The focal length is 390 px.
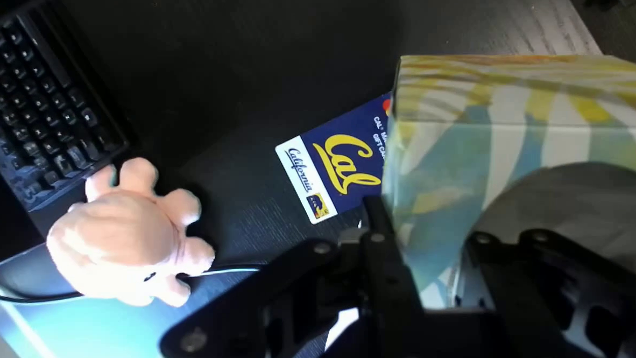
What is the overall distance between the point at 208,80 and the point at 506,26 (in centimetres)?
29.0

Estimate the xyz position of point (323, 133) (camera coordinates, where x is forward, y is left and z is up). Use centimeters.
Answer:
(40.3, -0.5, 4.7)

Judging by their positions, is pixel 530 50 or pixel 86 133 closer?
pixel 530 50

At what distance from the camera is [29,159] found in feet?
1.418

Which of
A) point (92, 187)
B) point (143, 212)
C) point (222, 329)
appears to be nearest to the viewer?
point (222, 329)

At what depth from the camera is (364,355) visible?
82 mm

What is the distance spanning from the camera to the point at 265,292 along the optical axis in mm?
100

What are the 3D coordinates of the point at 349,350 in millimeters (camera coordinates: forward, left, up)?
(84, -7, -37)

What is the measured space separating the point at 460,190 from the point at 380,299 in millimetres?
57

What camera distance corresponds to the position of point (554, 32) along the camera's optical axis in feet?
1.134

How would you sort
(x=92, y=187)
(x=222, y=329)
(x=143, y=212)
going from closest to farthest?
(x=222, y=329), (x=143, y=212), (x=92, y=187)

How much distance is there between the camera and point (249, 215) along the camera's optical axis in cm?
44.4

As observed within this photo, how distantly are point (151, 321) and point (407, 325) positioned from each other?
0.513 meters

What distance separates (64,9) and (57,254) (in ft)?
0.851

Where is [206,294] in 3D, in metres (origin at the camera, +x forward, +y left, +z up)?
(0.481, 0.137, -0.142)

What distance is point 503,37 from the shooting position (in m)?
0.354

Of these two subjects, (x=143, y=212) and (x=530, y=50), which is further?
(x=143, y=212)

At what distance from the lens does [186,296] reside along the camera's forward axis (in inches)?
18.55

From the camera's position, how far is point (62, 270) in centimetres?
38.7

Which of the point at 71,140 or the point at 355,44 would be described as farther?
the point at 71,140

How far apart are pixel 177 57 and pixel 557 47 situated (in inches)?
14.32

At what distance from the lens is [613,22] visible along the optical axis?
335mm

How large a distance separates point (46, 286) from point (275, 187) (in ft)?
1.180
